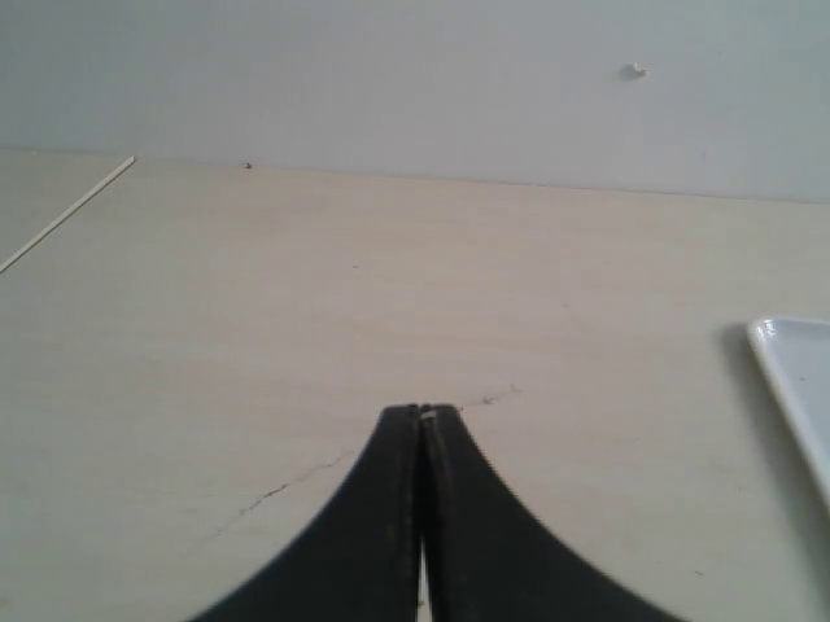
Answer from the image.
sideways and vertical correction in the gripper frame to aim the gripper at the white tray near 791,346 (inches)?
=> right 10.3, then down 5.0
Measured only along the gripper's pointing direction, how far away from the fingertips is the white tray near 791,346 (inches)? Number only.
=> 11.9
